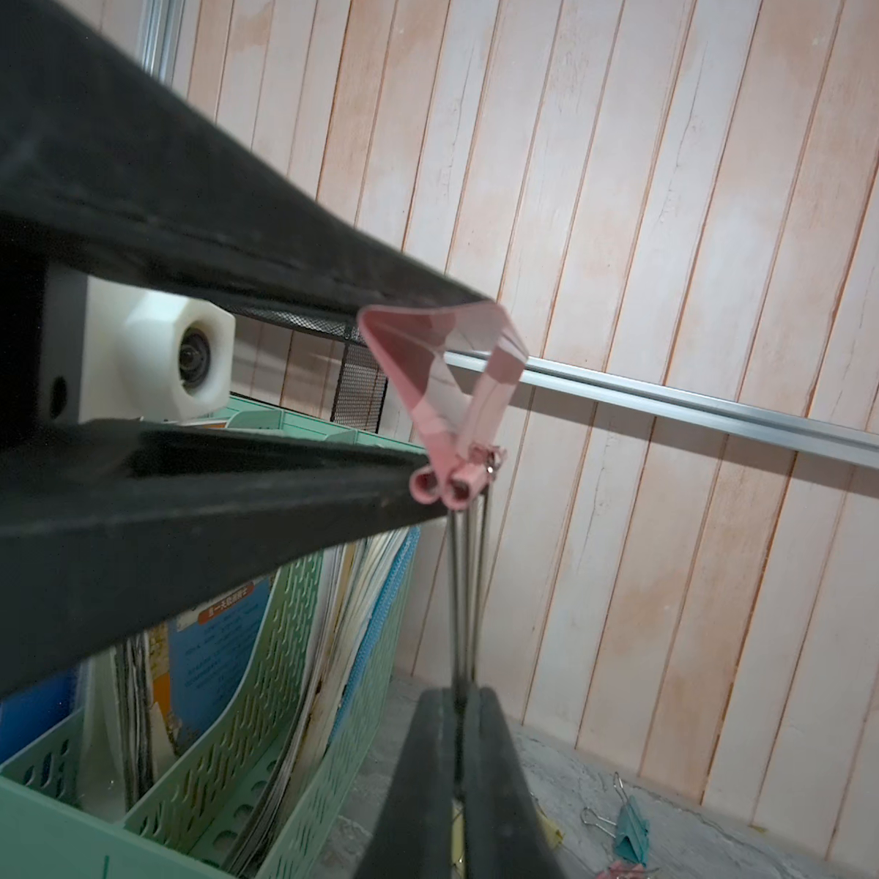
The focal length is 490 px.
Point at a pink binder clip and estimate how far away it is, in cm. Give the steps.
Location: (409, 337)
Edges: (432, 309), (487, 482)
Apparent span = √((487 − 432)² + (482 − 309)²) = 182 px
True span ≈ 2.9 cm
Depth = focal length × true span ÷ apparent span = 490 × 2.9 ÷ 182 = 7.8 cm
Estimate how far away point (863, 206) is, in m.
0.49
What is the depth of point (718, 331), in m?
0.54
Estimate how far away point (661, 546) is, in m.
0.55
